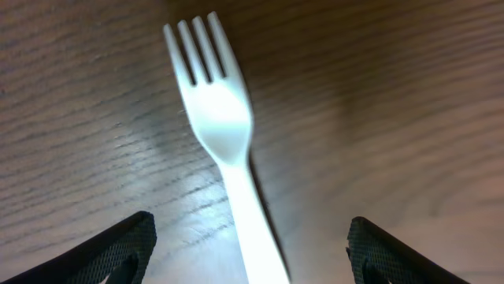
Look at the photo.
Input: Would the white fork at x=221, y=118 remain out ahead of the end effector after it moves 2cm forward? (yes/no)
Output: yes
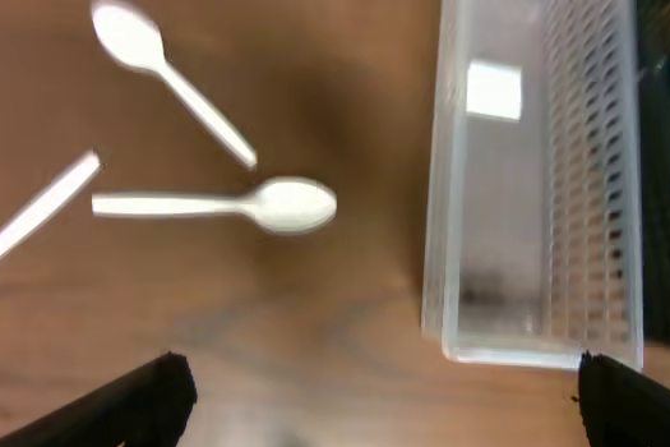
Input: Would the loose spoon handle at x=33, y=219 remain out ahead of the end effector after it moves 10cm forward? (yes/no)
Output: yes
